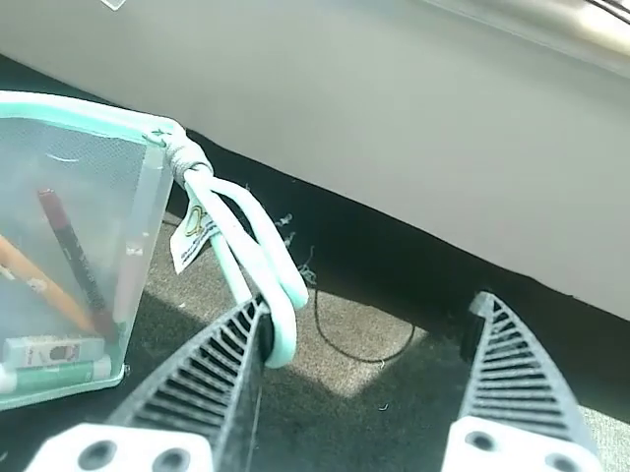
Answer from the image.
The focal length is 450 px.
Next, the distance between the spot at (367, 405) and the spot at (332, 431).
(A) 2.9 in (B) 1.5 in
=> (B) 1.5 in
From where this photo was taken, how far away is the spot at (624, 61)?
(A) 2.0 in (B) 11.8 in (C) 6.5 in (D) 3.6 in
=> (B) 11.8 in
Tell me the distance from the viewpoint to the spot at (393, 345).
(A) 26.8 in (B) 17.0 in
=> (B) 17.0 in
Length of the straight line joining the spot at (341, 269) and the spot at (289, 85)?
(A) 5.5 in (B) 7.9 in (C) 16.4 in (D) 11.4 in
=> (B) 7.9 in
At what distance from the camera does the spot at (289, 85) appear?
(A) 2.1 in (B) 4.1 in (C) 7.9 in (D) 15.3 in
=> (D) 15.3 in
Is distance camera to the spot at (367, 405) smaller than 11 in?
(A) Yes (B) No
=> (B) No
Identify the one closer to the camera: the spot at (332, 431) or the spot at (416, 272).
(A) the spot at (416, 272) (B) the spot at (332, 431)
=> (B) the spot at (332, 431)
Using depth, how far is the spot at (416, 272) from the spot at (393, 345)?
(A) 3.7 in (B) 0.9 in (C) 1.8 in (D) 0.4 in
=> (A) 3.7 in
